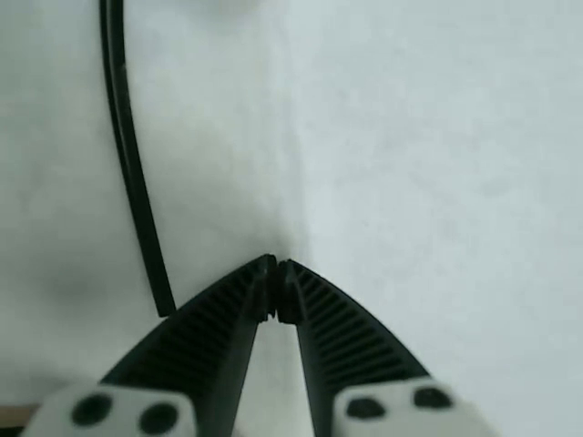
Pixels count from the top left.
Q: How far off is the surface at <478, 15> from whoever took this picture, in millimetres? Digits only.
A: 105
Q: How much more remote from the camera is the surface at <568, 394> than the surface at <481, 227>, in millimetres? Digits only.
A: 27
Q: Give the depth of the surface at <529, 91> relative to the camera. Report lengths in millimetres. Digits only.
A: 112
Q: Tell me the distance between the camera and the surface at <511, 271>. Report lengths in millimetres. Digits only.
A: 131
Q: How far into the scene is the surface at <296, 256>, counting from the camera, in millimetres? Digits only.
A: 123
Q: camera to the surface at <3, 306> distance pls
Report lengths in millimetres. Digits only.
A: 120
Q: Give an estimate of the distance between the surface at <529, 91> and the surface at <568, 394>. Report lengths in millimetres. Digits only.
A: 113
